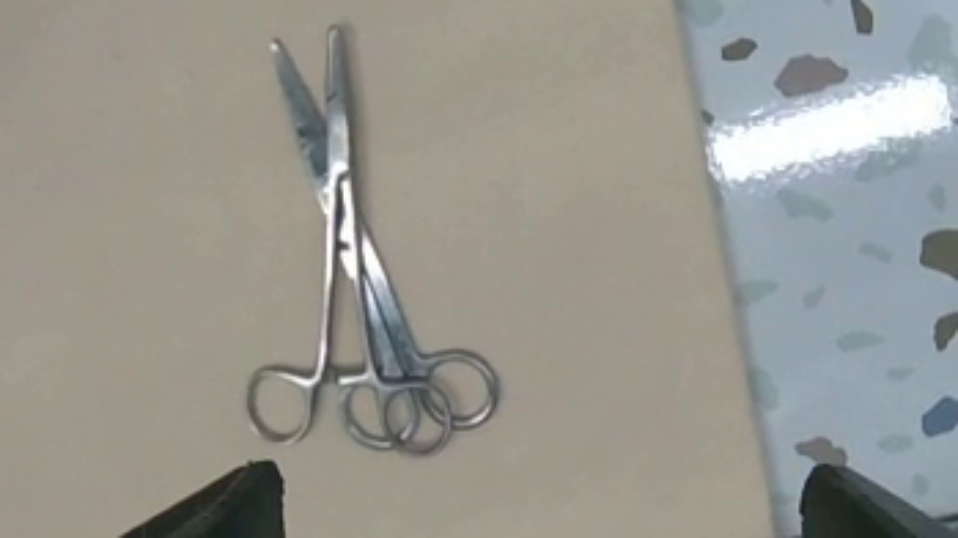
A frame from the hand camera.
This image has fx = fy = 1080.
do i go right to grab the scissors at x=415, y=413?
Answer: Nope.
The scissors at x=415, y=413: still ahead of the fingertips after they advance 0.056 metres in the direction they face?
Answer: Yep.
